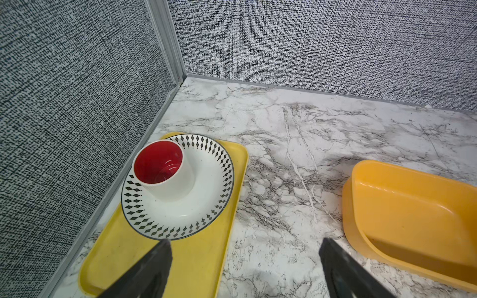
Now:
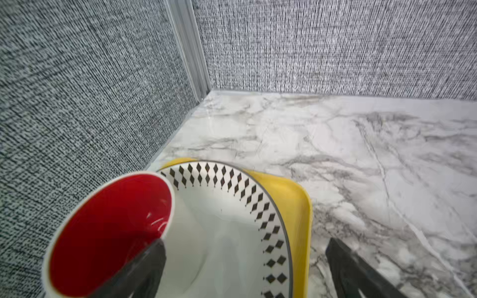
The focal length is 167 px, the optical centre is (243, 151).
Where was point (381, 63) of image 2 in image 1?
[305, 67]
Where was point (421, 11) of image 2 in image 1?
[324, 38]
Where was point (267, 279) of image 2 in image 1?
[224, 185]
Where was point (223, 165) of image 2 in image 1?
[201, 136]
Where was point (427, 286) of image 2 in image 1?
[290, 185]
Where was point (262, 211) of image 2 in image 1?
[223, 159]
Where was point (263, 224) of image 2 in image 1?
[223, 164]
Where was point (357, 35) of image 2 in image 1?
[289, 47]
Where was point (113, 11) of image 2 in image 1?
[113, 23]
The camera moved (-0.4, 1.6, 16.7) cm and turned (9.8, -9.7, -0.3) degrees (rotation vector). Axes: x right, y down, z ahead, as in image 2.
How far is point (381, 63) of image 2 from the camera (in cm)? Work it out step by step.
In image 1: (305, 67)
Lens distortion: small, but non-square pixels can throw off triangulation
Estimated depth ~ 33.6 cm
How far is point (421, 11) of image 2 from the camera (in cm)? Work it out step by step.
In image 1: (324, 38)
Lens distortion: small, but non-square pixels can throw off triangulation
Estimated depth ~ 28.3 cm
